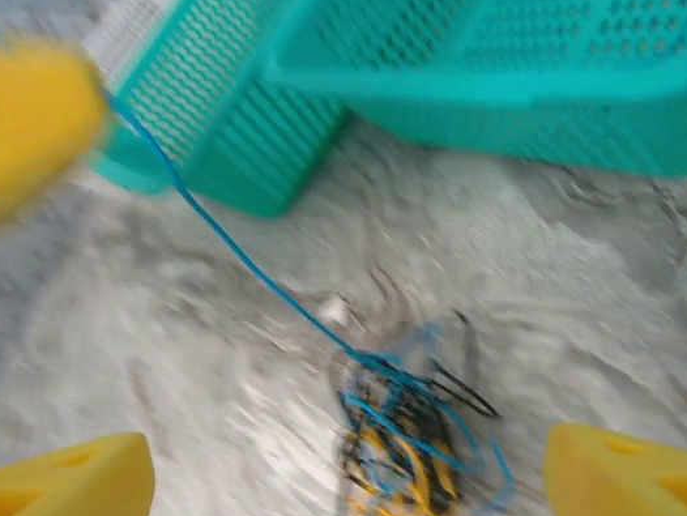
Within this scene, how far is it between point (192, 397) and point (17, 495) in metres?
0.318

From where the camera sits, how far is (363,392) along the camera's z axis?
0.279m

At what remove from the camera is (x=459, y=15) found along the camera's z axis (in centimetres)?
37.1

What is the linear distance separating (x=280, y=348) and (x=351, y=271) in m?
0.071

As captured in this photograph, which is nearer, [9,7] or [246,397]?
[246,397]

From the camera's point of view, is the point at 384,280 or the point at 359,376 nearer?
the point at 359,376

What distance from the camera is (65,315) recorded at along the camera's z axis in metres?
0.587

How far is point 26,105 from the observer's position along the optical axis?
0.336 feet

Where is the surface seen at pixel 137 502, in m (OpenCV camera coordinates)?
(-0.036, 0.043, 0.089)

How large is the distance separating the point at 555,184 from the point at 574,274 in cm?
5.5

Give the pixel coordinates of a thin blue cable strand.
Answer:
[235, 254]

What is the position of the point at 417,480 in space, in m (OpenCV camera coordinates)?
(0.033, 0.099, 0.227)

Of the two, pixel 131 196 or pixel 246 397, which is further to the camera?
pixel 131 196

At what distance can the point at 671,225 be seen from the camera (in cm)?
22.5

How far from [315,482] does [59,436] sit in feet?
1.033

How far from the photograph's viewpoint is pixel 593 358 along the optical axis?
0.219 meters

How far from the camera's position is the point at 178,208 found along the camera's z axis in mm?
534

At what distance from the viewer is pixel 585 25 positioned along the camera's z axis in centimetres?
30.5
